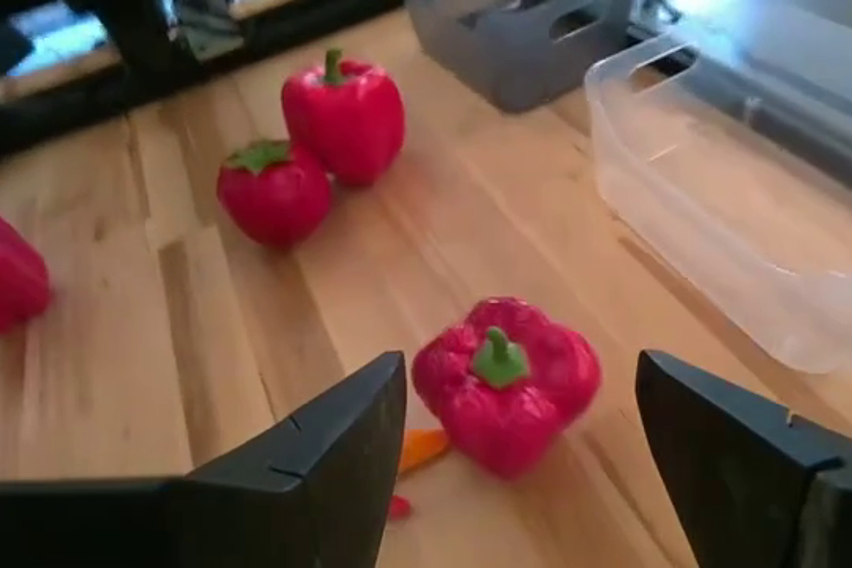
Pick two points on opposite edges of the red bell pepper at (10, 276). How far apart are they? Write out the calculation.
Physical span ~ 6.7 cm
Edges: (10, 226), (10, 328)
Span in pixels = 328 - 226 = 102 px
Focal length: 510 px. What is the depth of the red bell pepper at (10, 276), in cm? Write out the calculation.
Depth = focal length * physical span / span in pixels = 510 * 6.7 / 102 = 33.5 cm
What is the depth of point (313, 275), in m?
0.33
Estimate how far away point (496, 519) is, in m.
0.23
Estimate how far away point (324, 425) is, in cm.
6.9
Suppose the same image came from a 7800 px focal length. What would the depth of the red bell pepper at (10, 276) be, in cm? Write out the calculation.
Depth = focal length * physical span / span in pixels = 7800 * 6.7 / 102 = 512.4 cm
